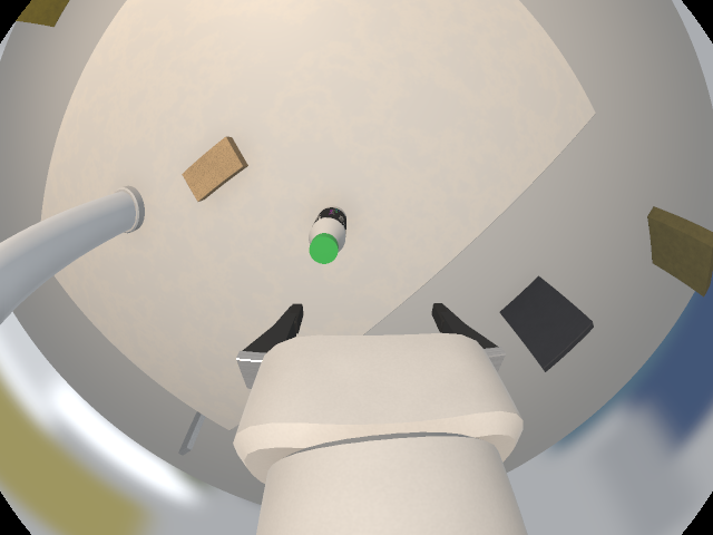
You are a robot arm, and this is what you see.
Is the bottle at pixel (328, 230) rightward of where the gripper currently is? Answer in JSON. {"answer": false}
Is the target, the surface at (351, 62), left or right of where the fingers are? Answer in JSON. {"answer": "left"}
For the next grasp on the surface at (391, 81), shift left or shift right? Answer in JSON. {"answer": "right"}
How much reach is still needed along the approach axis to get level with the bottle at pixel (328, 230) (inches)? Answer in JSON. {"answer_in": 5.6}
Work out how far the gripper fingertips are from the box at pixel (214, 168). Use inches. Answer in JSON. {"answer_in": 12.9}
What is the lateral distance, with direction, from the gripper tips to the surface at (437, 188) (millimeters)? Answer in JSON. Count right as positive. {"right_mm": 119}
